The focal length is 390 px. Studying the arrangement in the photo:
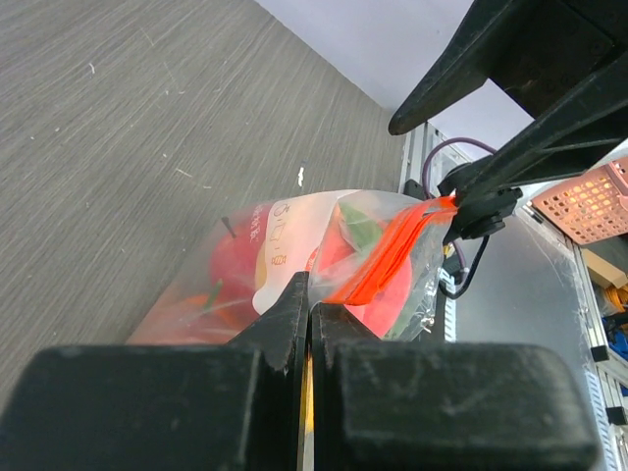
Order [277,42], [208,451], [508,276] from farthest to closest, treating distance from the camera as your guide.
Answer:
[508,276] > [277,42] > [208,451]

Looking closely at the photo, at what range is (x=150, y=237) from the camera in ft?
1.106

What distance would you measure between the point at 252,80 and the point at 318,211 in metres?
0.389

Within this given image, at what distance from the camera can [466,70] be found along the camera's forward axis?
17.7 cm

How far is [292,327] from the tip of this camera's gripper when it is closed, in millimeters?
58

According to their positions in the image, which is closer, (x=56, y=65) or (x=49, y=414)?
(x=49, y=414)

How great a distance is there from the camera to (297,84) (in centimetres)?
57.3

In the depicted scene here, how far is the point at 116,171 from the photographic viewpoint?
34.7 centimetres

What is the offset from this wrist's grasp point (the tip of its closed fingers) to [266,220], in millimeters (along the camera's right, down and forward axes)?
(-25, -26, 68)

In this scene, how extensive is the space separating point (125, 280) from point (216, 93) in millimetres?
263

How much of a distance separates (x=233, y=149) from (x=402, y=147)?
34.0cm

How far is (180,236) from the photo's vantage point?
35.4 centimetres

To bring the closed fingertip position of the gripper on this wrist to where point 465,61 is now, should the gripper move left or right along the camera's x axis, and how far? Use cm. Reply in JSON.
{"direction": "right", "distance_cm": 7.0}

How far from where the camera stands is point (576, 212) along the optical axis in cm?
87.0

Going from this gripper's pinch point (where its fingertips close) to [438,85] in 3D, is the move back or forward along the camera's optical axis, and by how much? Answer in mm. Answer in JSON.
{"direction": "forward", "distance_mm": 23}

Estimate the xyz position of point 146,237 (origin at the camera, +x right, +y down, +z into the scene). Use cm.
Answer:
(-14.6, 0.1, 33.5)

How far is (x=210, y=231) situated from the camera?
14.74 inches

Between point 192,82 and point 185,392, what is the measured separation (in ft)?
1.576

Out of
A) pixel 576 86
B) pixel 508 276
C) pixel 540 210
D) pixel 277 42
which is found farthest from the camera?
pixel 540 210

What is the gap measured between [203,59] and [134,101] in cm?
12.9

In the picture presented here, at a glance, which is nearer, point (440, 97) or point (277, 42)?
point (440, 97)

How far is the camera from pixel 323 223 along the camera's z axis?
7.19 inches

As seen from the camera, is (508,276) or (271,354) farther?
(508,276)

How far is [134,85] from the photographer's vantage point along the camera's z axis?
0.401 metres

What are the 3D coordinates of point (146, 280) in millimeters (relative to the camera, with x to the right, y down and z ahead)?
(-139, 36, 318)

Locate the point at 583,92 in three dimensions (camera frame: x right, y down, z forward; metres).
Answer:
(0.103, -0.055, 0.145)

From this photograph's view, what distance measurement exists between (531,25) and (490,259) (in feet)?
1.778
